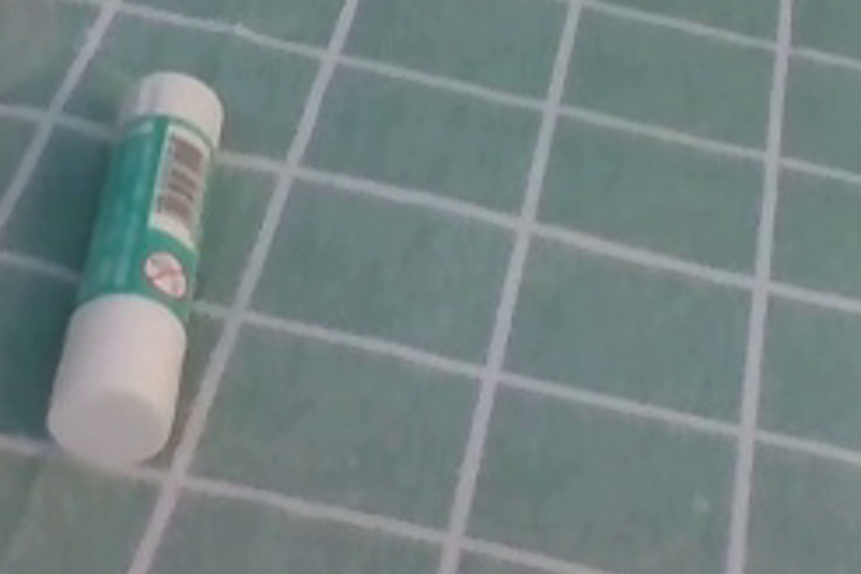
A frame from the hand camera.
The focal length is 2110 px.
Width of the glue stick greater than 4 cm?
no
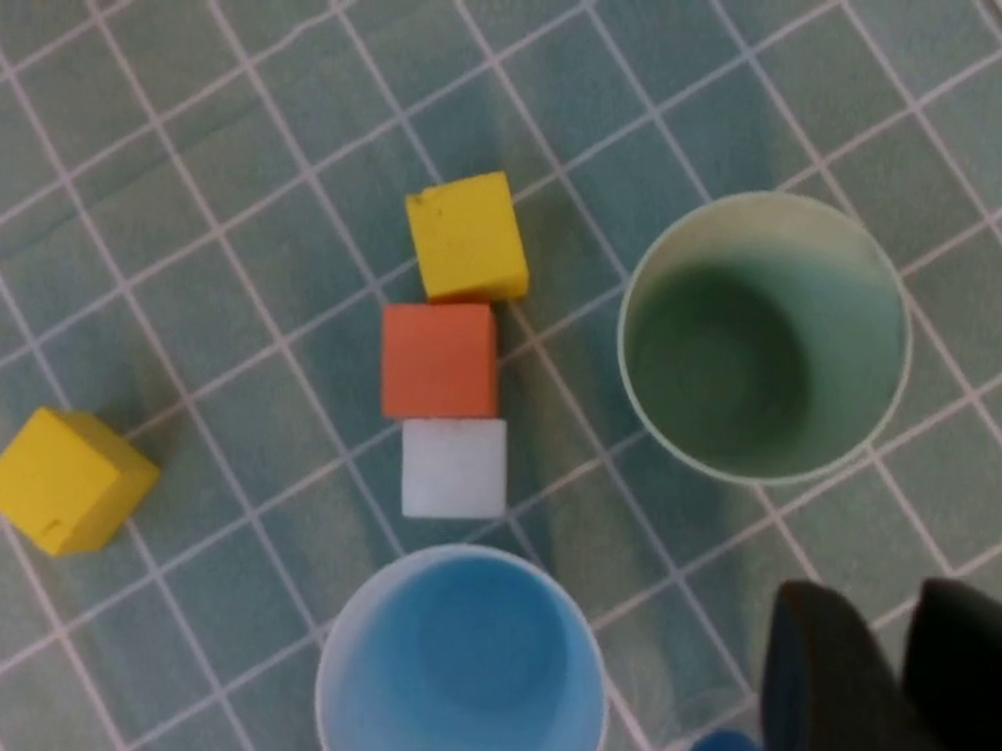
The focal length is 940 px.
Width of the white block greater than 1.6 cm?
yes
